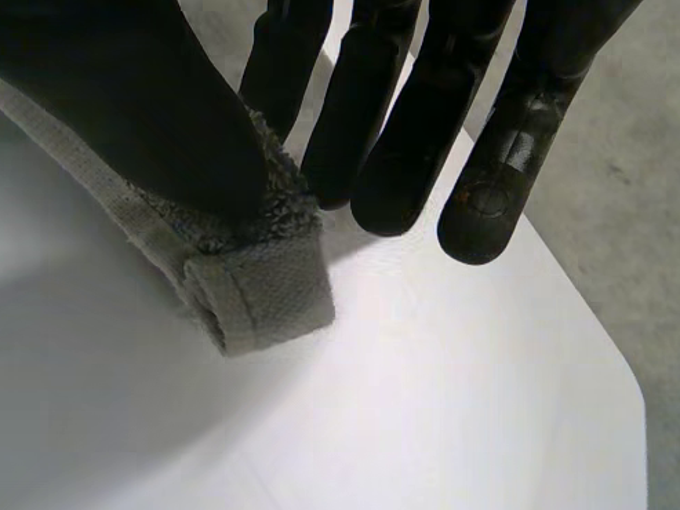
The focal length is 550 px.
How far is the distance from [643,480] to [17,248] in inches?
21.76

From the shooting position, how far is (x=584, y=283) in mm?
661

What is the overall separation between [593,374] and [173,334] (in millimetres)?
473

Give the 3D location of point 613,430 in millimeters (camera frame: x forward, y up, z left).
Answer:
(510, -161, -249)

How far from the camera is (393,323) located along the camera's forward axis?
31.4 centimetres

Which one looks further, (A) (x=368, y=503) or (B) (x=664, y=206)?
(B) (x=664, y=206)

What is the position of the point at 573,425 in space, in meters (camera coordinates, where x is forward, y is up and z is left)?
(0.440, -0.135, -0.184)

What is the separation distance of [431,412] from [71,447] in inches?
7.64

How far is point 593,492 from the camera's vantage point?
41.1 centimetres

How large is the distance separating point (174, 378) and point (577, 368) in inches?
17.15

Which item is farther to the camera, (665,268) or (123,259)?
(665,268)

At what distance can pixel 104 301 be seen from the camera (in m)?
0.182

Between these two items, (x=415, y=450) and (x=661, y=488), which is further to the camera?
(x=661, y=488)

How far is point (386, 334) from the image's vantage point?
11.93 inches

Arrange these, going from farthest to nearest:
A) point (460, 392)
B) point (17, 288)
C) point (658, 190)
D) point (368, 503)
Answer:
point (658, 190) > point (460, 392) > point (368, 503) > point (17, 288)

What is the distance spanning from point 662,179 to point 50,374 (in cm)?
62.5

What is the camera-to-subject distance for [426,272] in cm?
38.1

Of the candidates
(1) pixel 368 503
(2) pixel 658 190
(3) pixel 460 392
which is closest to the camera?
(1) pixel 368 503

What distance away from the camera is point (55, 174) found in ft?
0.613

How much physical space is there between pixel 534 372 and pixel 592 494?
0.093 meters

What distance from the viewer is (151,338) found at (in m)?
0.189

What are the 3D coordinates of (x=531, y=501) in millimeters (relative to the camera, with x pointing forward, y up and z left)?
(334, -148, -115)

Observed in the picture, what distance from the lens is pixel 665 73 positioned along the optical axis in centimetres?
56.6
